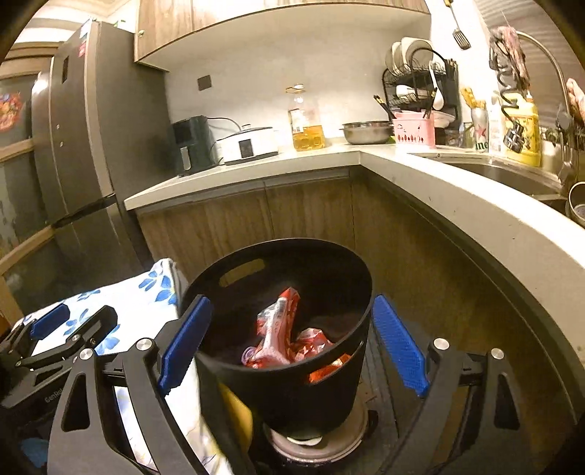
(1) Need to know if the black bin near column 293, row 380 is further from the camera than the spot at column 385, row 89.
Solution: no
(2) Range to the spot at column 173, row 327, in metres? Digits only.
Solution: 0.081
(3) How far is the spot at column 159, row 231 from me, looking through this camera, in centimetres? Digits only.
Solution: 86.7
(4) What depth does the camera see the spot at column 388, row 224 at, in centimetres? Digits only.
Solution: 57.2
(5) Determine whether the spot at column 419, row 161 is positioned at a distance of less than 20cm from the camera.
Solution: no
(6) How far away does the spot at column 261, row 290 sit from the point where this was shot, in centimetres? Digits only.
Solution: 36.6
